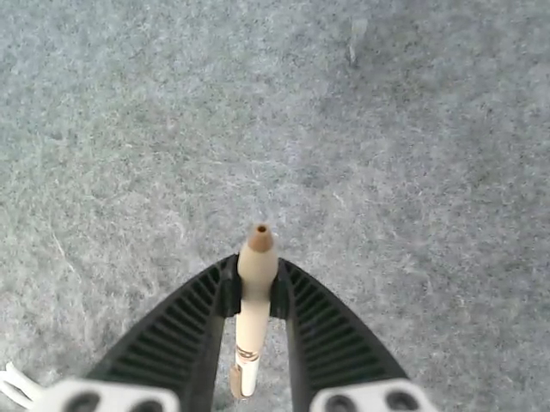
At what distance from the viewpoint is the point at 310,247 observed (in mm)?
251

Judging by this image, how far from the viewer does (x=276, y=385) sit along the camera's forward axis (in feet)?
0.843

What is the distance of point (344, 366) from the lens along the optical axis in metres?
0.086

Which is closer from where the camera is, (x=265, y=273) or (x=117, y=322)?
(x=265, y=273)

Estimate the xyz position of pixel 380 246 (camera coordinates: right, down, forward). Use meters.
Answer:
(0.060, 0.025, 0.241)

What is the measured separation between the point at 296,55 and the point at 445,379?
8.72 inches

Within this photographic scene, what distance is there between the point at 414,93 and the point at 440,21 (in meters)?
0.045

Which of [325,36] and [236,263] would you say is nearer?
[236,263]

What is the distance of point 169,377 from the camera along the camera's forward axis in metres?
0.081

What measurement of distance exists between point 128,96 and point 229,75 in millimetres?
78

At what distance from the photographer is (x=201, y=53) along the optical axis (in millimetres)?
267

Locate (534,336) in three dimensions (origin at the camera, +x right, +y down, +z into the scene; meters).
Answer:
(0.144, 0.075, 0.223)

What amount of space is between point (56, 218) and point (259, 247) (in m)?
0.247

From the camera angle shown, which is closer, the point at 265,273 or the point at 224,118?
the point at 265,273

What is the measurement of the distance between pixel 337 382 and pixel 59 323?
283 mm

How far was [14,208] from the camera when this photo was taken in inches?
12.10

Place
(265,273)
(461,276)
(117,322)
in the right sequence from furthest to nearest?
(117,322)
(461,276)
(265,273)

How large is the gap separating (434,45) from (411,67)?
1.8 cm

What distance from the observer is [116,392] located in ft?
0.237

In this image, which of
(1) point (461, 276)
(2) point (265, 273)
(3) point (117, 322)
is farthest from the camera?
(3) point (117, 322)

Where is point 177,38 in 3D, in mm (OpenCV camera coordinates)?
(-74, -117, 271)

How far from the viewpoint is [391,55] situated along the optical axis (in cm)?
23.9

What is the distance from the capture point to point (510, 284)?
0.226m
